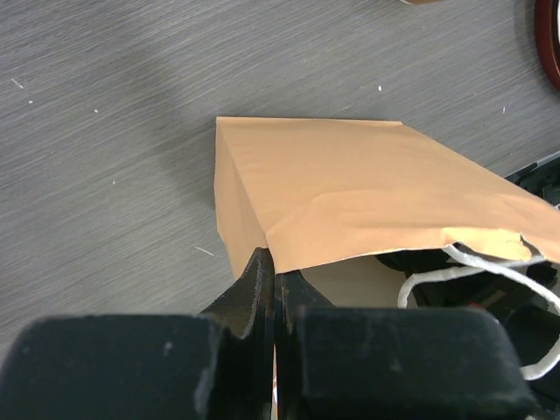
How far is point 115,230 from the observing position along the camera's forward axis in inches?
14.85

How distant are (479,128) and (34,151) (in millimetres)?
518

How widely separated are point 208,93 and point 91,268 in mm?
234

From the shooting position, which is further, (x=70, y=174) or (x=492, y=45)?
(x=492, y=45)

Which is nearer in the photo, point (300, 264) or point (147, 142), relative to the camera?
point (300, 264)

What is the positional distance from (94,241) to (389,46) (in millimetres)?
393

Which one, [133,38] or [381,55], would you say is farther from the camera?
[381,55]

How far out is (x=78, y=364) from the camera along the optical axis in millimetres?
31

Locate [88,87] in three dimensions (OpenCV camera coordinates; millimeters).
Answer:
(-184, -120, 326)

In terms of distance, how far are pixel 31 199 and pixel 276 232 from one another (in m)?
0.325

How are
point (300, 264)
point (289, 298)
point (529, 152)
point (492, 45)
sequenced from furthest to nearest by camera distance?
point (529, 152)
point (492, 45)
point (300, 264)
point (289, 298)

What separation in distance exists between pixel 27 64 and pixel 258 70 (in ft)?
0.699

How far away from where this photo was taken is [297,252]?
0.128 m

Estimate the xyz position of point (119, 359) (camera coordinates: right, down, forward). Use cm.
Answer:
(-1.5, 1.3, 3.1)

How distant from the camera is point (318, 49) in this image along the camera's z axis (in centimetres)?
36.7

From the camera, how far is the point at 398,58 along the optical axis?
39.2cm

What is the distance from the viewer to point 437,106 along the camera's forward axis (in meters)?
0.424

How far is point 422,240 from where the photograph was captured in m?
0.152

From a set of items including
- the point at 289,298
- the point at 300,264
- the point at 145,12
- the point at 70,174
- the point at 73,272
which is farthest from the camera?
the point at 73,272

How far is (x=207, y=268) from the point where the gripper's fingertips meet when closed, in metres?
0.288

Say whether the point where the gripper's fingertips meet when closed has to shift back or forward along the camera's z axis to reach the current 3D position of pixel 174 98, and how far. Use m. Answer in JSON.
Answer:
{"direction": "forward", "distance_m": 0.199}

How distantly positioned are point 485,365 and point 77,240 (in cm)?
41.6

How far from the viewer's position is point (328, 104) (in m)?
0.389

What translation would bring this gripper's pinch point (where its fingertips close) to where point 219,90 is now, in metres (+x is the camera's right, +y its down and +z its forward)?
(-0.061, -0.144, 0.207)

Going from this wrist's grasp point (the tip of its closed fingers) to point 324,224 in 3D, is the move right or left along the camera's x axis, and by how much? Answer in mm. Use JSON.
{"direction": "right", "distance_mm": 22}

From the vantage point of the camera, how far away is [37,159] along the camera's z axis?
33.5 centimetres

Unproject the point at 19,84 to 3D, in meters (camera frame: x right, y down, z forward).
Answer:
(-0.240, -0.117, 0.312)
